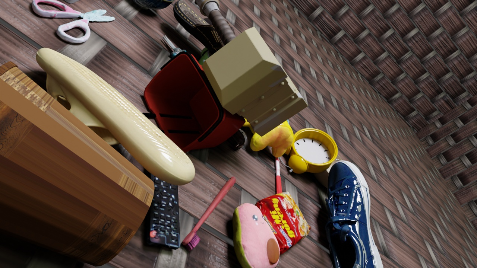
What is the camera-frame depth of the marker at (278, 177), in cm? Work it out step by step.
Opposite edges: (276, 157), (279, 193)
True size parallel to the image plane ~ 7.9 cm
Size in the image = sqrt((279 - 276)**2 + (193 - 157)**2) = 36 px
Focal length ~ 340 px
Distance from the camera = focal length * true size / size in the image = 340 * 7.9 / 36 = 74.6 cm
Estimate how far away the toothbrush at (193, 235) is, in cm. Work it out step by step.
Opposite edges: (235, 181), (186, 247)
True size parallel to the image plane ~ 13.0 cm
Size in the image = sqrt((235 - 186)**2 + (247 - 181)**2) = 82 px
Distance from the camera = focal length * true size / size in the image = 340 * 13.0 / 82 = 53.9 cm
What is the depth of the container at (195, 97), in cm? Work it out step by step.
Opposite edges: (161, 67), (221, 143)
True size parallel to the image plane ~ 15.7 cm
Size in the image = sqrt((221 - 161)**2 + (143 - 67)**2) = 97 px
Distance from the camera = focal length * true size / size in the image = 340 * 15.7 / 97 = 55.0 cm
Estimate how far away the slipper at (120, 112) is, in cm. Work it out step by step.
Opposite edges: (36, 52), (191, 181)
True size parallel to the image plane ~ 25.5 cm
Size in the image = sqrt((191 - 36)**2 + (181 - 52)**2) = 202 px
Distance from the camera = focal length * true size / size in the image = 340 * 25.5 / 202 = 42.9 cm
